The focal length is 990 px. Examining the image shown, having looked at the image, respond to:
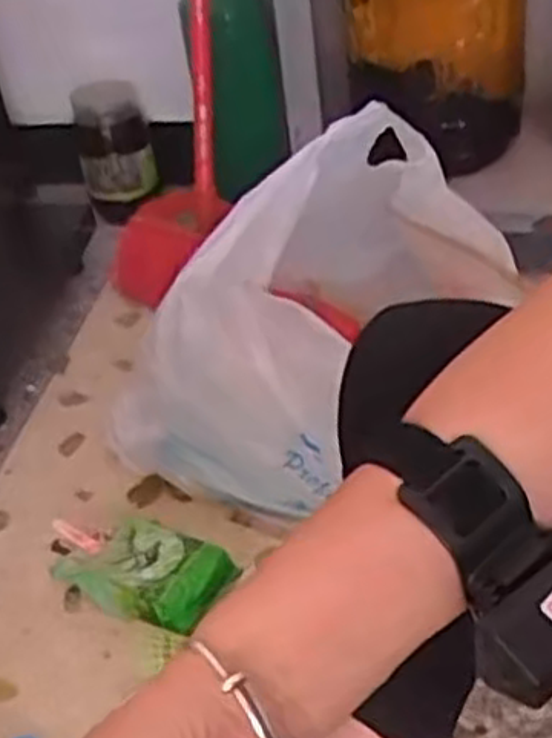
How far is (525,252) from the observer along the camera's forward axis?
126.9 centimetres

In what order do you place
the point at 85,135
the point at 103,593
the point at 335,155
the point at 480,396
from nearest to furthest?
1. the point at 480,396
2. the point at 103,593
3. the point at 335,155
4. the point at 85,135

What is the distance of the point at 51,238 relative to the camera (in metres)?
1.447

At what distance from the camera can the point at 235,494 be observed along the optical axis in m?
1.015

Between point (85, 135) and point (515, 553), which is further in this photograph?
point (85, 135)

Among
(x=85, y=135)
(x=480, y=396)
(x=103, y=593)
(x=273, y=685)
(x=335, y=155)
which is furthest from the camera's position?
(x=85, y=135)

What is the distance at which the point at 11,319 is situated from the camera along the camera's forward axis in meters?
1.367

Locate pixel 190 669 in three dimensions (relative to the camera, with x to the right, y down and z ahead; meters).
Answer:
(-0.028, 0.097, 0.319)

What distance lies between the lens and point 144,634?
0.903 meters

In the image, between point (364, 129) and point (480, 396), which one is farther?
point (364, 129)

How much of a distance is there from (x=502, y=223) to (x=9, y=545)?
28.00 inches

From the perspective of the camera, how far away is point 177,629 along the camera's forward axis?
34.89 inches

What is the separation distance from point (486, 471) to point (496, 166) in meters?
1.072

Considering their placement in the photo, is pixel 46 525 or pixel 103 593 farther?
pixel 46 525

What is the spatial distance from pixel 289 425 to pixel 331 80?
28.59 inches

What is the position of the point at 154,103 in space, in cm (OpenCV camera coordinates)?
(-23.6, -51.9, 203.2)

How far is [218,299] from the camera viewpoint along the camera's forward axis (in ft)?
3.260

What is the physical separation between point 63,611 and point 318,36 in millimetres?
879

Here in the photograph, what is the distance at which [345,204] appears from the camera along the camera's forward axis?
44.10 inches

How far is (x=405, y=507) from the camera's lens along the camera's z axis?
34.5 cm

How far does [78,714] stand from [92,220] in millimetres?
830

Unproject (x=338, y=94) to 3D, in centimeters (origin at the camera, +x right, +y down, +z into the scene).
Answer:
(9.5, -41.0, 152.2)

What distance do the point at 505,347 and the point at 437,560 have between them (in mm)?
89
